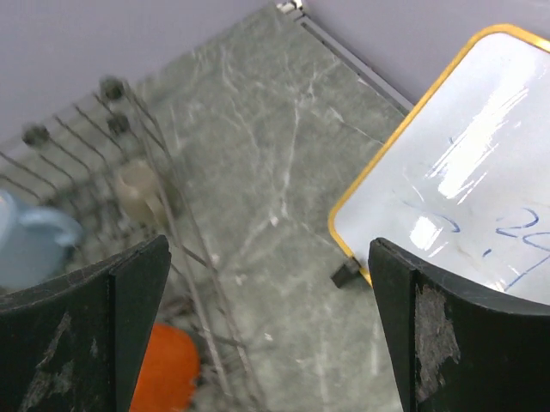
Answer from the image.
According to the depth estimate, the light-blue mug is 38cm from the camera.
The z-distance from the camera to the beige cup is 38cm.
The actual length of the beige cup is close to 8cm.
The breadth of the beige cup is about 5cm.
